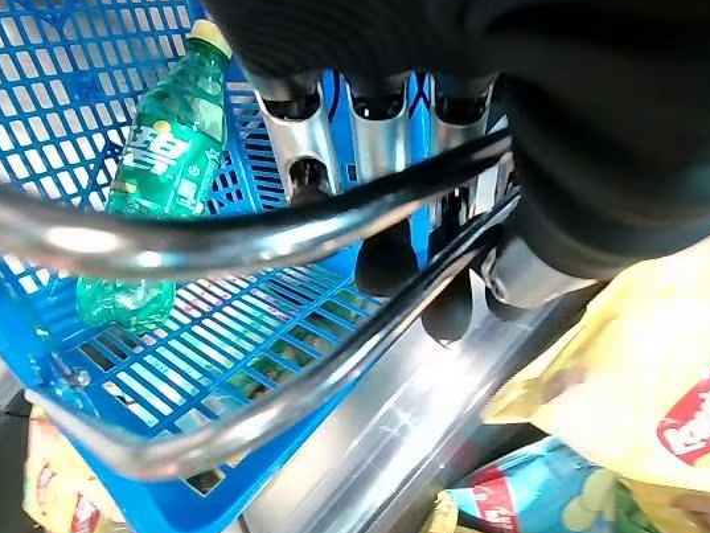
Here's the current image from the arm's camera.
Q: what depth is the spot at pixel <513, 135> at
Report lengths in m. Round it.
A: Approx. 0.07 meters.
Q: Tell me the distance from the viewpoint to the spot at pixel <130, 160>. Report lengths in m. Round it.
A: Approx. 0.28 meters.
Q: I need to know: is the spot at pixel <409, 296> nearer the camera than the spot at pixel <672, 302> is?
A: Yes.
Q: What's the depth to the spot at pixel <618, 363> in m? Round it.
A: Approx. 0.23 meters.
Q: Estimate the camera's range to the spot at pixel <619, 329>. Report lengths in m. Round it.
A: Approx. 0.24 meters.
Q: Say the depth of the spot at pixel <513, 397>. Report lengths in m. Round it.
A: Approx. 0.25 meters.
